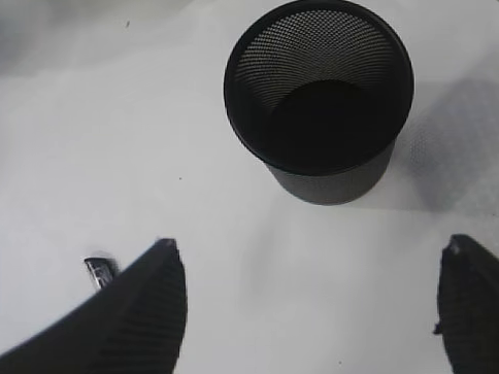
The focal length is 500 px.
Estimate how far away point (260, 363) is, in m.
0.289
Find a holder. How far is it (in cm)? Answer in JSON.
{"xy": [321, 98], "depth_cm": 32.0}
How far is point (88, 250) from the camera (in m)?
0.314
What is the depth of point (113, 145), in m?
0.331
